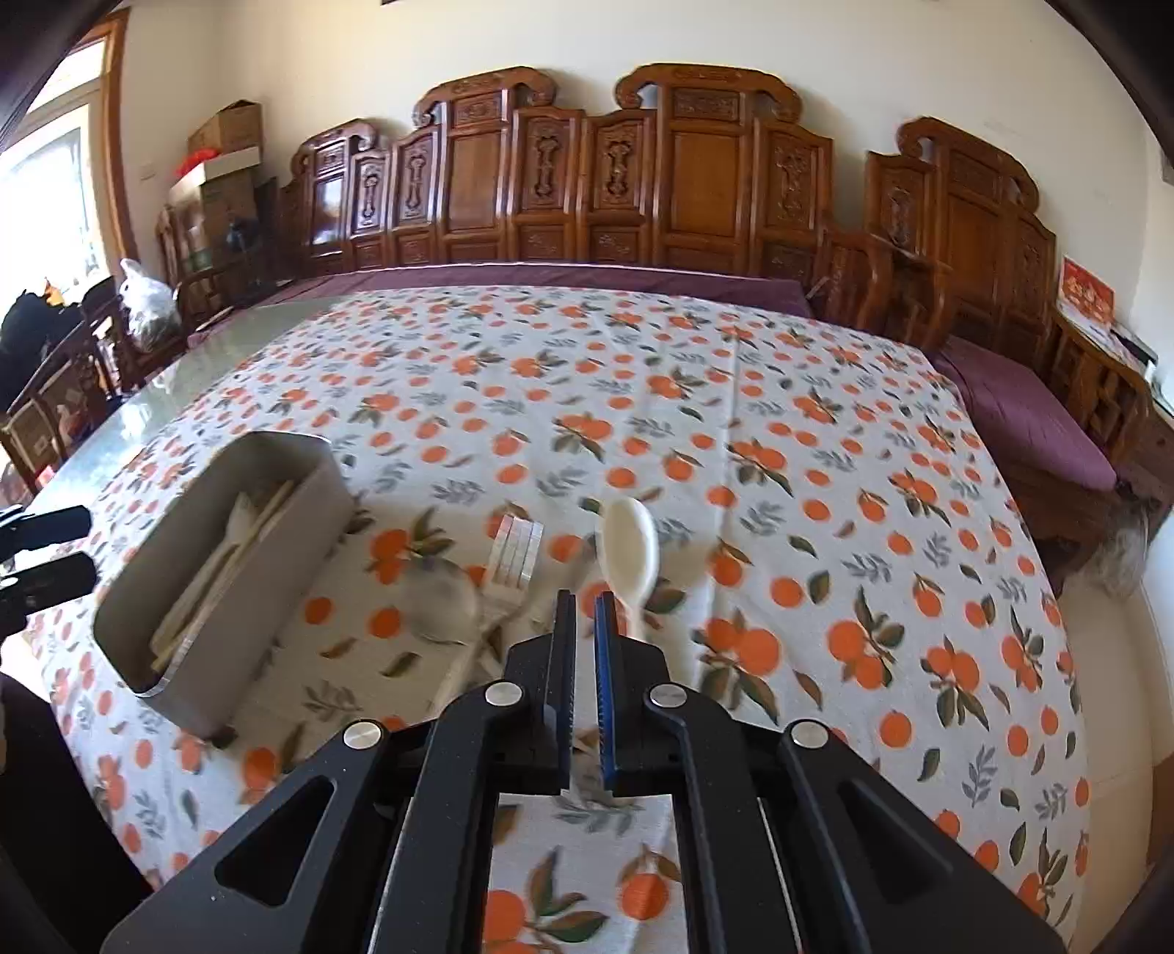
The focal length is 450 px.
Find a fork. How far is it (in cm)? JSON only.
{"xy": [515, 544], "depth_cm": 27.0}
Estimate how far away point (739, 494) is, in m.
0.297
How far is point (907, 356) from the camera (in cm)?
49.0
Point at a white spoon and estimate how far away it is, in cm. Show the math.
Position in the image: (629, 551)
Opposite edges: (602, 569), (657, 569)
Size in pixels = 657 - 602 = 55 px
Real size: about 3.1 cm
Distance from the camera = focal length * real size / size in pixels = 450 * 3.1 / 55 = 25.4 cm
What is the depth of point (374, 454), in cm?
34.2
